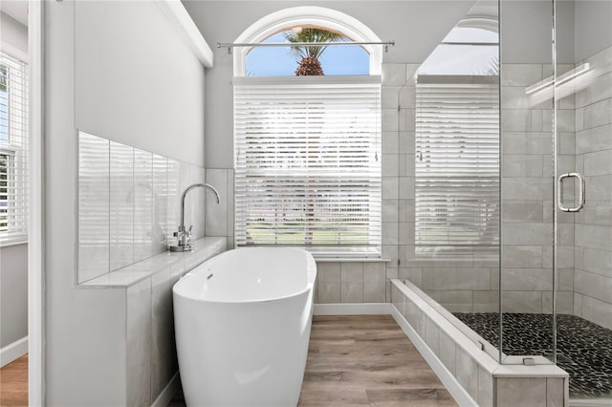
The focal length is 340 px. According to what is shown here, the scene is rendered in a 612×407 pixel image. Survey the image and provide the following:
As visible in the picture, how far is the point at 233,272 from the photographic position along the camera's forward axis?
104 inches

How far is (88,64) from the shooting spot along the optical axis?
150cm

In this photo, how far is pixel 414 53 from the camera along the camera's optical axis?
320 cm

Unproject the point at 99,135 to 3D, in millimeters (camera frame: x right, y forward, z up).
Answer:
(-939, 1566, 311)

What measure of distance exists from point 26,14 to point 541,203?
3.21 metres

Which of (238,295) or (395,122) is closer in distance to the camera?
(238,295)

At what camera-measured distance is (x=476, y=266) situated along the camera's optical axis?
6.63 feet

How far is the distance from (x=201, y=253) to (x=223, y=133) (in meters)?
1.33

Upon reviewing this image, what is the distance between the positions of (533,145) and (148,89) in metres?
2.09

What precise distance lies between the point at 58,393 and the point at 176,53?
7.09 ft

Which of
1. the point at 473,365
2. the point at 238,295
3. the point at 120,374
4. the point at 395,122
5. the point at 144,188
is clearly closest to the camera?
the point at 120,374

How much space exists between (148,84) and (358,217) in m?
2.04

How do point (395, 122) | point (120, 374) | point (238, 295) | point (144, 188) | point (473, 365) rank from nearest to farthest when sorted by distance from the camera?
point (120, 374) < point (473, 365) < point (144, 188) < point (238, 295) < point (395, 122)

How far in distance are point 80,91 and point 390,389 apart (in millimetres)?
2112

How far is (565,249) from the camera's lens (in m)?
2.26

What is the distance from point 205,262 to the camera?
2.24 metres

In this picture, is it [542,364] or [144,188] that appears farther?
[144,188]

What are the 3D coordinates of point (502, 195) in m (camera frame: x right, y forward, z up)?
(0.94, 1.65, 0.04)

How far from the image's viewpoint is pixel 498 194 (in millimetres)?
1682

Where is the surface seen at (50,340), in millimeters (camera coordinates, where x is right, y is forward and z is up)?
(-1016, 1366, -545)

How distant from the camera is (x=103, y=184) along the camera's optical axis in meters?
1.58

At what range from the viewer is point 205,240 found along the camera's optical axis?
291cm

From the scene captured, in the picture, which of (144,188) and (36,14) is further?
(144,188)
